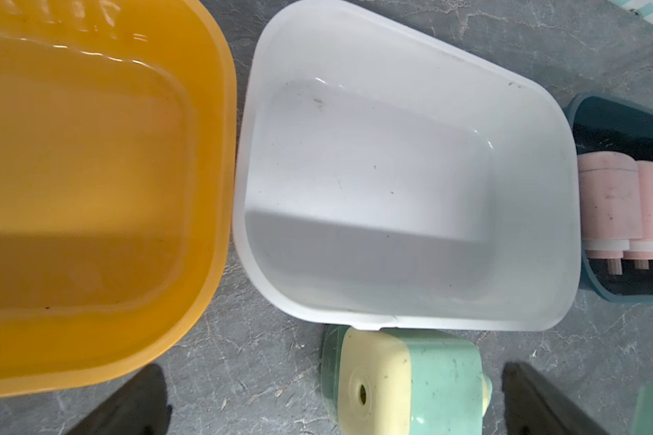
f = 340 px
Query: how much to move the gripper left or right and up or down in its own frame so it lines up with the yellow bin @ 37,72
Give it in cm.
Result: Shift 15.5 cm left and 6.1 cm up.
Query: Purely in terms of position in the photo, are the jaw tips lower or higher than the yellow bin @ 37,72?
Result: In the photo, the jaw tips appear lower than the yellow bin @ 37,72.
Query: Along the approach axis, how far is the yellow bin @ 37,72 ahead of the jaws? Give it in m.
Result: Close to 0.125 m.
